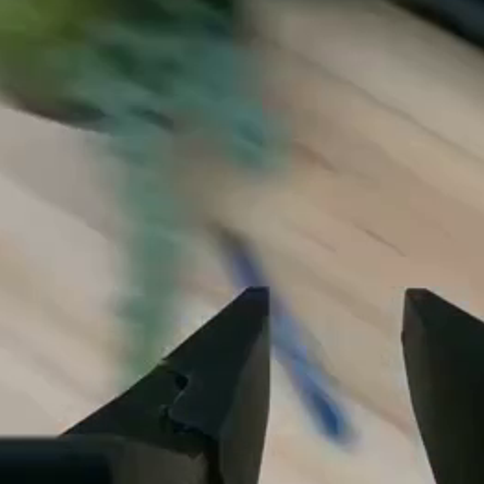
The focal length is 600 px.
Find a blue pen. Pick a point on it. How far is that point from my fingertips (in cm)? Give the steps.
Where the fingertips would meet: pixel (344, 310), depth ~ 10.9 cm
Blue pen: pixel (289, 344), depth ~ 22.0 cm
Forward = object depth - fingertip depth = 22.0 - 10.9 = 11.1 cm
Right of the fingertips ~ -1.0 cm
Down from the fingertips ~ 3.1 cm
Distance = sqrt(forward**2 + right**2 + down**2) = sqrt(11.1**2 + (-1.0)**2 + 3.1**2) = 11.6 cm
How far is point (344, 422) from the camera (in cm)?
21.6
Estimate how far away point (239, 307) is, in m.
0.10
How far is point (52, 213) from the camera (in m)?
0.23
